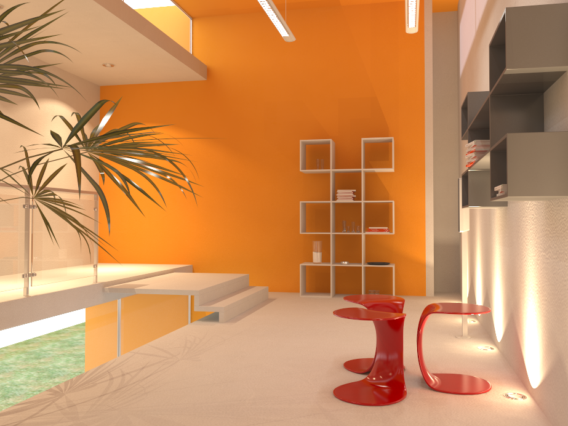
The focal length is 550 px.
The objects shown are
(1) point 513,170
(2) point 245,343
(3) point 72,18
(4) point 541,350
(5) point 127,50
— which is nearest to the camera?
(1) point 513,170

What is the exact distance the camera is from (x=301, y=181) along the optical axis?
24.2 feet

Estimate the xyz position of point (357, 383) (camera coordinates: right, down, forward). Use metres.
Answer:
(0.43, 0.99, 3.17)

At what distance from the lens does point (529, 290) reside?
118 inches

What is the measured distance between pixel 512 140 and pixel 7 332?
3862 millimetres

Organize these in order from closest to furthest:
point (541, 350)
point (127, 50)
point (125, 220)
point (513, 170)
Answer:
point (513, 170), point (541, 350), point (127, 50), point (125, 220)

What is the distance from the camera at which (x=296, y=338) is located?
448 cm

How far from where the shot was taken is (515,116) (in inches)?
105

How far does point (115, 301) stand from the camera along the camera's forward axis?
577 cm

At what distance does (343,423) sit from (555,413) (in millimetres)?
968

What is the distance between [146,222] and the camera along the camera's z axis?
25.8ft

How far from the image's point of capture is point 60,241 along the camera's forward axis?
4854 mm

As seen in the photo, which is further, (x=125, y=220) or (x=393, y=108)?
(x=125, y=220)

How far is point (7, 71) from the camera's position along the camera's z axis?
2.05 m

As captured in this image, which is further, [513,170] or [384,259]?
[384,259]

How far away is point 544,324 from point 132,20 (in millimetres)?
4822

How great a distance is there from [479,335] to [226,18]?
544 cm

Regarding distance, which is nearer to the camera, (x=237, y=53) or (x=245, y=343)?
(x=245, y=343)

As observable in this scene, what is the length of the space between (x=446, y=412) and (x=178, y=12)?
6308 millimetres

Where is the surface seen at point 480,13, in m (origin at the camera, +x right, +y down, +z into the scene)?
(1.81, -1.84, 4.97)

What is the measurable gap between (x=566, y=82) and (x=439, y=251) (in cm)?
536

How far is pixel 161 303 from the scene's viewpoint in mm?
6837

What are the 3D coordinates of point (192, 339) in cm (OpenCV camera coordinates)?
(-74, 102, 444)
